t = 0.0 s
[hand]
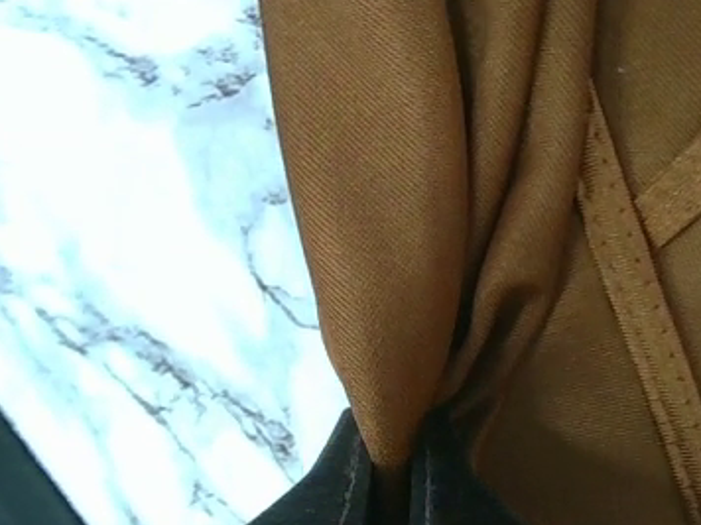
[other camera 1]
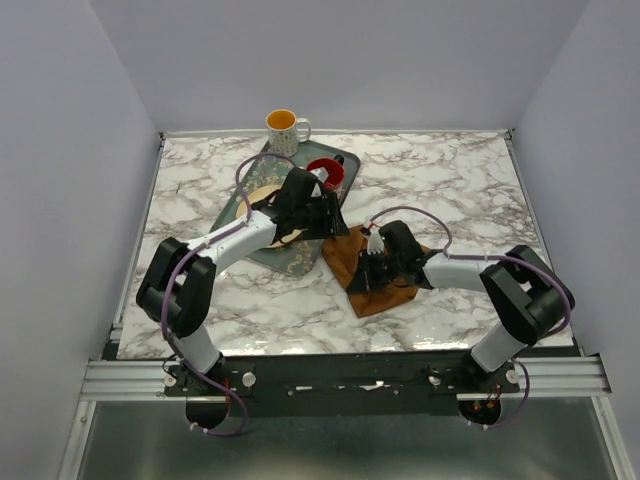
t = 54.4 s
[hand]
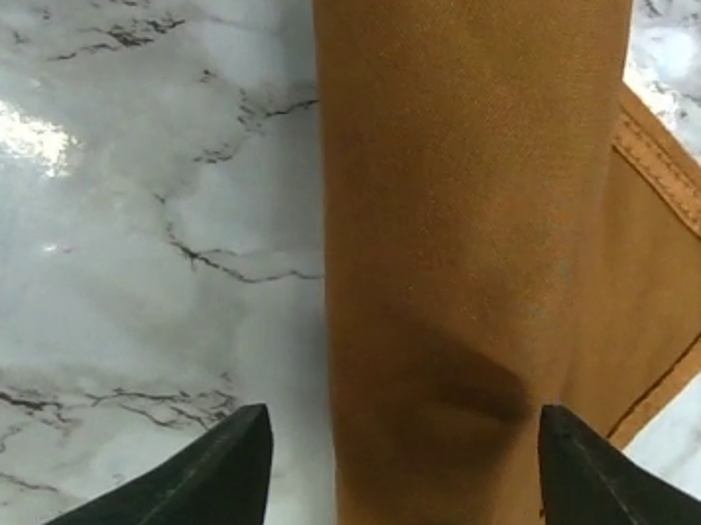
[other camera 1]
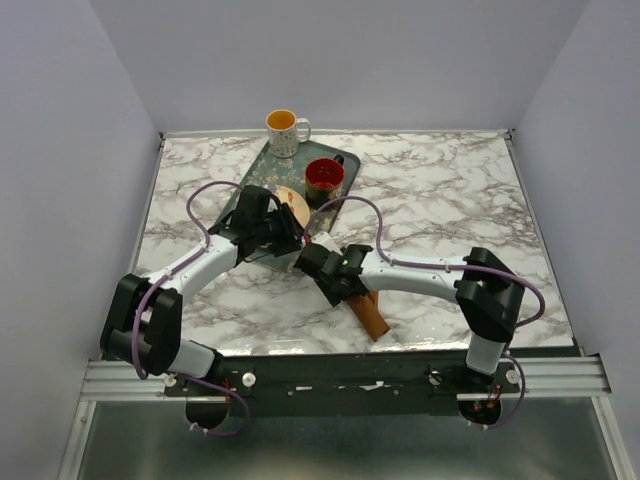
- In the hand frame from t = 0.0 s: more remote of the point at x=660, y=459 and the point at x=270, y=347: point at x=270, y=347
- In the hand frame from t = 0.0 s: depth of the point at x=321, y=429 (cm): 17.9
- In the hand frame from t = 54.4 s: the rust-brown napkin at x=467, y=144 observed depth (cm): 13.2
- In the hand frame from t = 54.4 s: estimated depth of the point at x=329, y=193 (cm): 14.7
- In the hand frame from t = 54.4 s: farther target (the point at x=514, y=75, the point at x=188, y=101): point at x=188, y=101
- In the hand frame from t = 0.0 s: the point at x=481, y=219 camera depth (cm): 11.5
